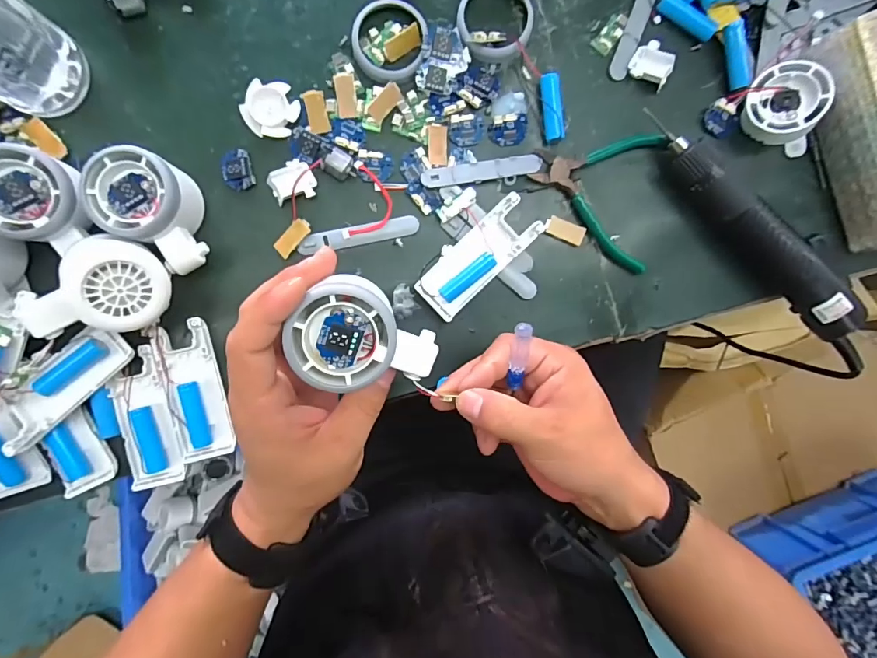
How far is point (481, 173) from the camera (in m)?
0.347
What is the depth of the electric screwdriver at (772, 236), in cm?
35.5
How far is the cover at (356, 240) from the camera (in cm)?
35.0
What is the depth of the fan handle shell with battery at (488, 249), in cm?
35.0
